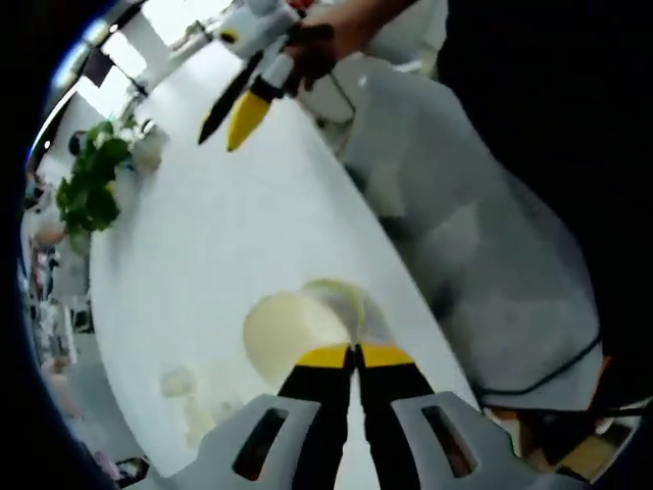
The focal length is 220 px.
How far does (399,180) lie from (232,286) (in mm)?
284

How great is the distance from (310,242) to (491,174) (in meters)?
0.231

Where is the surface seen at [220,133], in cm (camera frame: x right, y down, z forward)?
(-29.1, -26.9, 37.9)

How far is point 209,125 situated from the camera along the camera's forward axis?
202 mm

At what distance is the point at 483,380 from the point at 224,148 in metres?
0.603

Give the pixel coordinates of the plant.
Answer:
(86, 192)

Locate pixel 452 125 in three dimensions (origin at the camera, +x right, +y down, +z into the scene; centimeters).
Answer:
(9.4, -11.4, 15.6)

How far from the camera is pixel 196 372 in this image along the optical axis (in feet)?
0.911

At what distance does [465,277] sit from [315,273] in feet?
0.613

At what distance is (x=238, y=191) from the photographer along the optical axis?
0.331 metres

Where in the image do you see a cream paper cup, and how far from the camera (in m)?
(294, 331), 0.110 m

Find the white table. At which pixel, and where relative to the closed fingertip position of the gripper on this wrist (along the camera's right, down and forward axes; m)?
(204, 245), offset (-0.250, -0.061, 0.197)

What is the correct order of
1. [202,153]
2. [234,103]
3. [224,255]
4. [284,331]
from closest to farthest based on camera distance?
[284,331] < [234,103] < [224,255] < [202,153]

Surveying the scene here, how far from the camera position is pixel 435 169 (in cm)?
20.4

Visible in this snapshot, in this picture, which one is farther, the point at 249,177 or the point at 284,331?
the point at 249,177

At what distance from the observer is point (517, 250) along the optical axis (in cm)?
15.6

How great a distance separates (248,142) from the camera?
0.354 m

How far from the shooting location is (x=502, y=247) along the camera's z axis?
0.171 m

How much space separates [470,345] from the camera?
0.756 ft

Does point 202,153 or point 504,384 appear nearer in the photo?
point 504,384
